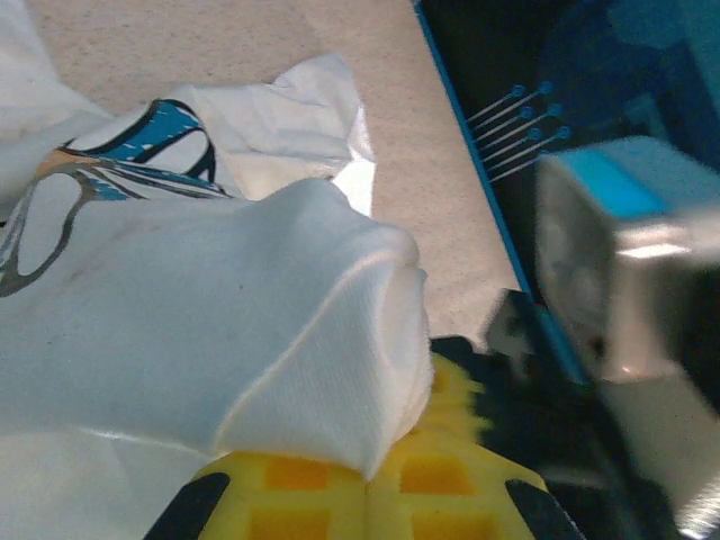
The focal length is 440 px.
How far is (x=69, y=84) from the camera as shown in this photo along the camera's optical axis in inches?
12.19

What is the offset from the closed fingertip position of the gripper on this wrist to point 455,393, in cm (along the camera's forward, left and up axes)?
(2.3, -2.4, 0.2)

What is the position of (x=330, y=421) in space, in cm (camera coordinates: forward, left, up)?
(6.9, 0.5, -2.4)

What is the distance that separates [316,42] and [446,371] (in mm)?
502

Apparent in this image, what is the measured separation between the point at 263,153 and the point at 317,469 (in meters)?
0.342

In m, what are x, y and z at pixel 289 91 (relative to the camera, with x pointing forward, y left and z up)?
(0.452, 0.073, 0.184)

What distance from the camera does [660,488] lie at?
0.349 ft

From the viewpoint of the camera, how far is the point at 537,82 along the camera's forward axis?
656mm

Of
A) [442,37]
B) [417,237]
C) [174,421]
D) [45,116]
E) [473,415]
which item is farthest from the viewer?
[442,37]

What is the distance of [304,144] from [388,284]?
0.395 metres

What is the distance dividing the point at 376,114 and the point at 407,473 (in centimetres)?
54.0

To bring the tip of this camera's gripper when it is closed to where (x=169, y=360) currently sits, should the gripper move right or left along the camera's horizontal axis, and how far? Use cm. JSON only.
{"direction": "left", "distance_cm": 4.0}

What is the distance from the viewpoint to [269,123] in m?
0.423

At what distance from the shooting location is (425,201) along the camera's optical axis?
1.882 feet

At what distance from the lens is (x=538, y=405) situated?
0.115 m

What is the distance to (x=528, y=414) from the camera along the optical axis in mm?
110

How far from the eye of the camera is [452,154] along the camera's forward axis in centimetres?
66.2

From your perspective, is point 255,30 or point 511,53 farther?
point 511,53

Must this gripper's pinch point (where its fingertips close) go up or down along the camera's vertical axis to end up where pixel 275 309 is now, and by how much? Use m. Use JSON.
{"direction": "up", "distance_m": 0.027}

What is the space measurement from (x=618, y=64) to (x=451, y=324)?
1.376ft

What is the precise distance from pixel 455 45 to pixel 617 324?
760 mm

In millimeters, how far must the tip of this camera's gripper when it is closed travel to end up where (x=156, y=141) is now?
280

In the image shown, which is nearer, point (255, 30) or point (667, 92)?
point (255, 30)

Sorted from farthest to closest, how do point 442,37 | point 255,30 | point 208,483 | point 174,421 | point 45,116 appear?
point 442,37
point 255,30
point 45,116
point 174,421
point 208,483

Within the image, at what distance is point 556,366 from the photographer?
125 millimetres

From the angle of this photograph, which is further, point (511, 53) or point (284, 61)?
point (511, 53)

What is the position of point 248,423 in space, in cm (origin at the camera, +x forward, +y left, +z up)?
(7.2, 1.9, -2.6)
